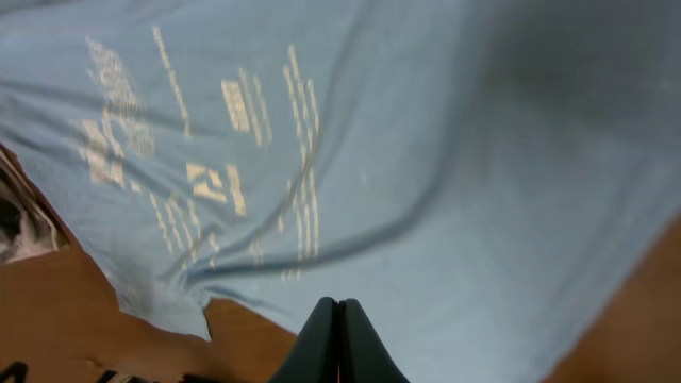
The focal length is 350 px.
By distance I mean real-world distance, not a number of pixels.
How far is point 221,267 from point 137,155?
0.162 m

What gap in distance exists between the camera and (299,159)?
0.293 metres

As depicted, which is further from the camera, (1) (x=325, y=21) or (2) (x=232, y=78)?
(2) (x=232, y=78)

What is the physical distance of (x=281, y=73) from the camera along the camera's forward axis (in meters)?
0.258

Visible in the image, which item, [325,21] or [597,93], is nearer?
[597,93]

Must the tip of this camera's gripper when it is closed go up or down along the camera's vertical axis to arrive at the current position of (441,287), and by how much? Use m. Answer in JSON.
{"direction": "down", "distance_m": 0.052}

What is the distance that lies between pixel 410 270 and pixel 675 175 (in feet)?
0.625

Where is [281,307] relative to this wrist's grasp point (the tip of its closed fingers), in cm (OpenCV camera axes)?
(-6.8, 10.9, 32.7)

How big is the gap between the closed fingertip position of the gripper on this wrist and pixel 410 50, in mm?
178

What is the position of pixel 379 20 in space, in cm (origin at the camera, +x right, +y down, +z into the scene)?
(2.6, -10.5, 21.4)

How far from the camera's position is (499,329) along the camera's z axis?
306 mm

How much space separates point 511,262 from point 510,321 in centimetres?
6.8

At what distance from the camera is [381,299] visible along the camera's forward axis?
34.5 cm

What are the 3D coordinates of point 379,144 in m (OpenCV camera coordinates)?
(0.031, -0.034, 0.258)

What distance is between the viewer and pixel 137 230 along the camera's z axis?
46.5 centimetres

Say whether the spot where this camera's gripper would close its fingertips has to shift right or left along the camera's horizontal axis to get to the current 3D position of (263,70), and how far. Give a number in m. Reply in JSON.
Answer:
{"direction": "left", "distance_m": 0.056}

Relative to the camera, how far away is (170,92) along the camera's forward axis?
31.1 centimetres

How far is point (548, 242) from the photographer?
0.809 feet

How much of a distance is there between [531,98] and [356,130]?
4.54 inches

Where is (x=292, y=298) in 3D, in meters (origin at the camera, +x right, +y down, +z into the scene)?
(-0.053, 0.126, 0.402)

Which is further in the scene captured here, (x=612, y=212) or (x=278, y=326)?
(x=278, y=326)

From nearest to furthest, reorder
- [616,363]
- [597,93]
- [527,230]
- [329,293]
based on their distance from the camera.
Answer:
1. [597,93]
2. [527,230]
3. [616,363]
4. [329,293]

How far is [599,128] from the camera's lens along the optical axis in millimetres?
199

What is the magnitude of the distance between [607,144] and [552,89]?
4.6 cm

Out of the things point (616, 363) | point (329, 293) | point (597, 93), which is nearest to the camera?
point (597, 93)

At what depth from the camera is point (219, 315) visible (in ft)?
1.626

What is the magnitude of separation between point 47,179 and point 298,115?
0.440 metres
